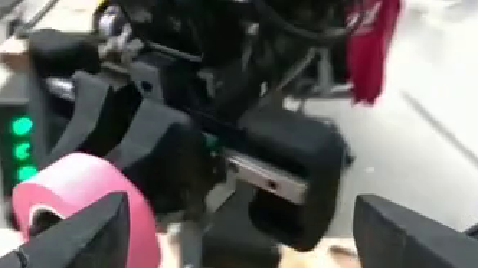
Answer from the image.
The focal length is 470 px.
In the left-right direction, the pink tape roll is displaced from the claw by 6cm left.
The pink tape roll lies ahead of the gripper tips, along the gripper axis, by 7cm.
